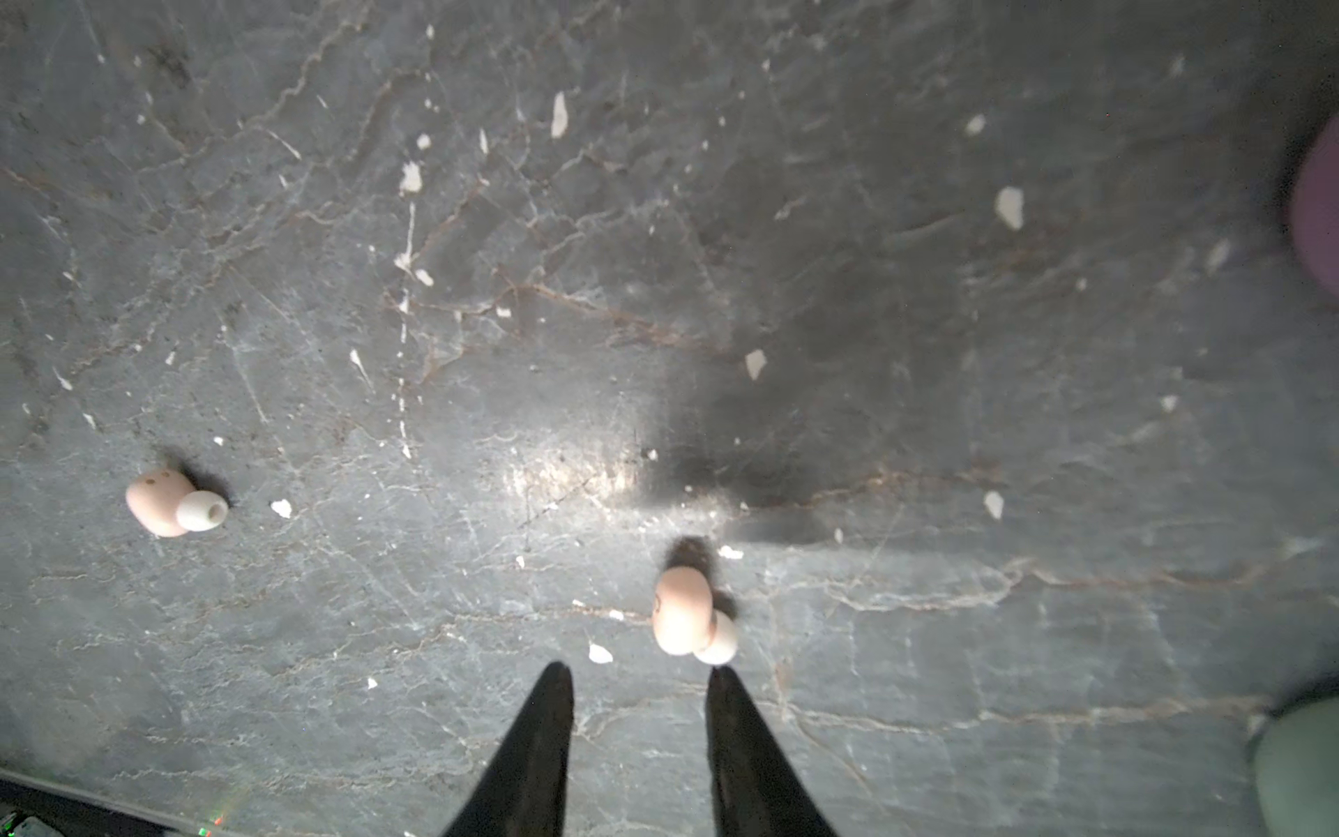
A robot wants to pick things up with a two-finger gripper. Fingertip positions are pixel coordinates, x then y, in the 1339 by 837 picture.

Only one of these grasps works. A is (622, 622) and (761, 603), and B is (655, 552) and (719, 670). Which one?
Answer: A

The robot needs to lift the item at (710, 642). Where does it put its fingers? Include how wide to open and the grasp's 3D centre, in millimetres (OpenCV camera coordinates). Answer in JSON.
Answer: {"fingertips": [[626, 626], [761, 605]], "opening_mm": 39, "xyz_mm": [13, 50, 127]}

